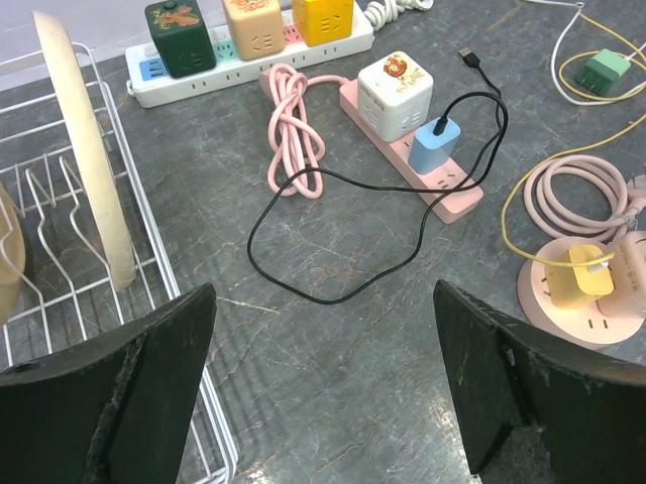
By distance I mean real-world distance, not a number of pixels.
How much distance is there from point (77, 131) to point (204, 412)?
0.23 m

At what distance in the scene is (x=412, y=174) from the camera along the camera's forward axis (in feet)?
1.33

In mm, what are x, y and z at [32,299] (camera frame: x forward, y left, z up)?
(367, 278, -53)

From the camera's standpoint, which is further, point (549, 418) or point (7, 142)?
point (7, 142)

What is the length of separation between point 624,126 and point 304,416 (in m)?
0.49

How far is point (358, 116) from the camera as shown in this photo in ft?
1.45

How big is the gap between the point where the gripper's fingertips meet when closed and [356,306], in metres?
0.23

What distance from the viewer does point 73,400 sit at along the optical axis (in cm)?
6.7

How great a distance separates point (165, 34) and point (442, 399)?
0.44 m

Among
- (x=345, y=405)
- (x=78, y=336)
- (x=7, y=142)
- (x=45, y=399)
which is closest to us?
(x=45, y=399)

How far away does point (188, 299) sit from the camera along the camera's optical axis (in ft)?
0.40

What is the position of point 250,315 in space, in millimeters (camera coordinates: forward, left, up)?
(365, 72, -66)

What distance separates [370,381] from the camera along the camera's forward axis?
13.36 inches

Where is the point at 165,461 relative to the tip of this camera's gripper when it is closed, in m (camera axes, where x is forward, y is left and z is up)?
(-0.046, 0.042, -0.039)

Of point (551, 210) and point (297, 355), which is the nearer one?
point (297, 355)

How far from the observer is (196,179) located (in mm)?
430

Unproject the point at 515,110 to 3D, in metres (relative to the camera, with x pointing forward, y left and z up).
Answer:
(0.474, -0.225, 0.160)

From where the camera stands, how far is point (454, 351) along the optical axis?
124mm

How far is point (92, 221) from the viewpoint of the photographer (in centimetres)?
40.6

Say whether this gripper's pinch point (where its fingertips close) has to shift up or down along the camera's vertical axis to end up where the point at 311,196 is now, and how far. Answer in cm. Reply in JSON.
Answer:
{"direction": "up", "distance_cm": 6.5}

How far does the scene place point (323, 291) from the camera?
1.229 ft

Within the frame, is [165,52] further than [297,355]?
Yes

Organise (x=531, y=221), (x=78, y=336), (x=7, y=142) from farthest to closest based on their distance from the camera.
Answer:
(x=7, y=142)
(x=531, y=221)
(x=78, y=336)

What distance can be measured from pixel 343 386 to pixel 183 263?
19.3cm

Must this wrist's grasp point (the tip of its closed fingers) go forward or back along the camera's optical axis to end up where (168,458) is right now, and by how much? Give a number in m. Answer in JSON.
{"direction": "back", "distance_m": 0.044}

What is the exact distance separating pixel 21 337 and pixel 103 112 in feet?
0.89
